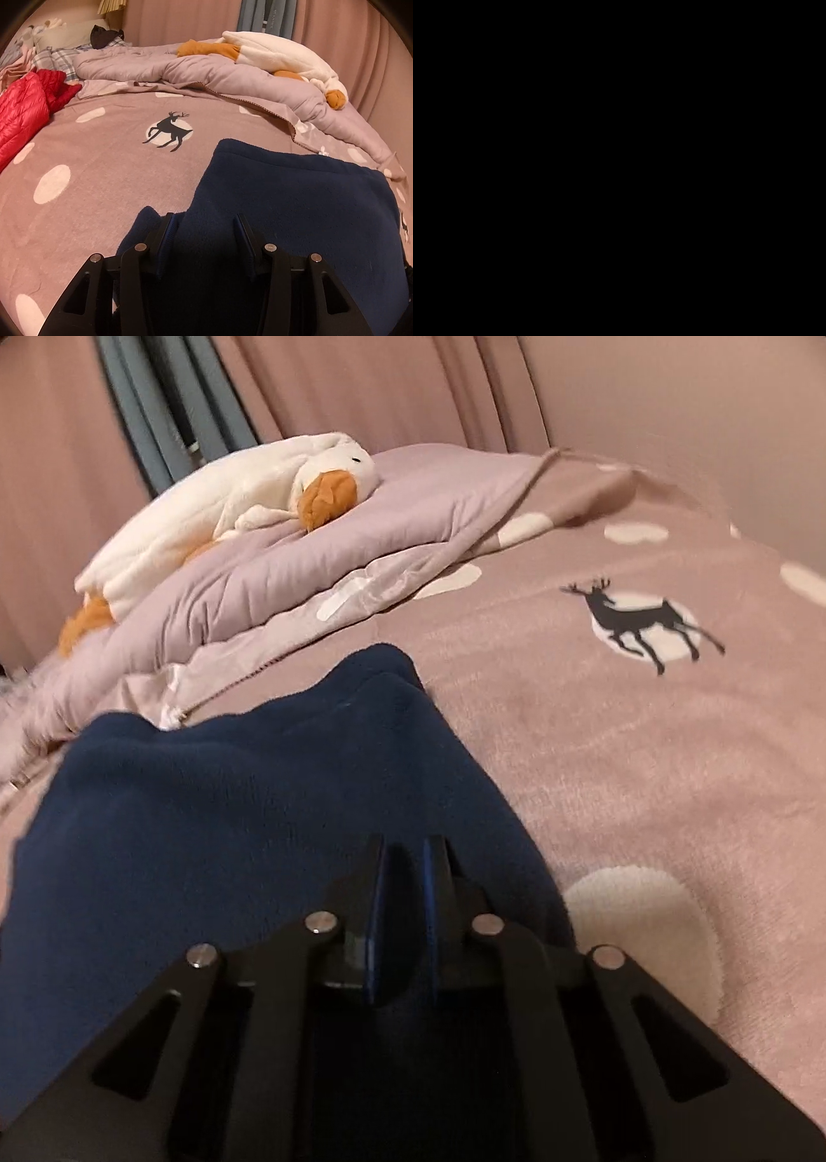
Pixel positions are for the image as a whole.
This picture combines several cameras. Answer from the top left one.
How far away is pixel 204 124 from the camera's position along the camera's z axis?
0.812 feet

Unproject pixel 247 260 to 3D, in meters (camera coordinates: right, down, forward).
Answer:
(0.022, 0.044, 0.075)

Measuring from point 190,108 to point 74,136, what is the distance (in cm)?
22.1

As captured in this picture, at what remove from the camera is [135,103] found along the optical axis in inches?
11.10

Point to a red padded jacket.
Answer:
(20, 108)

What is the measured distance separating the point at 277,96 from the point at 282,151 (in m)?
0.153

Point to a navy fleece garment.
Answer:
[296, 193]

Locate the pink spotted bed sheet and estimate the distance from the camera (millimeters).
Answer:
(103,160), 170 millimeters

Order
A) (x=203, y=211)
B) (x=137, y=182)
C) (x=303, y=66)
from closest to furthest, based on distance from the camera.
(x=203, y=211) < (x=137, y=182) < (x=303, y=66)

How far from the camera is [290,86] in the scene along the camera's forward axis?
288mm

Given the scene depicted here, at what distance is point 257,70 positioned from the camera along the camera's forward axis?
0.306 metres

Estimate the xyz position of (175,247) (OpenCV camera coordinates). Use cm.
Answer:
(-2.0, 4.6, 9.7)

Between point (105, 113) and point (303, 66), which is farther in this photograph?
point (303, 66)

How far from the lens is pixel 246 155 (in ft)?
0.509

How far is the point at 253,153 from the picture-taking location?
0.513 ft

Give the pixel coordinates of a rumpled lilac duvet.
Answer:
(206, 75)

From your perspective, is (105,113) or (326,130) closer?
(105,113)

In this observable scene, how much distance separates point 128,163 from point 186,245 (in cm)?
12.5

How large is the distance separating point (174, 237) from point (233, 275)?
0.047m

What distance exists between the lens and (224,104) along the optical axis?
30.5 centimetres

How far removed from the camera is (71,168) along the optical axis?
6.05 inches
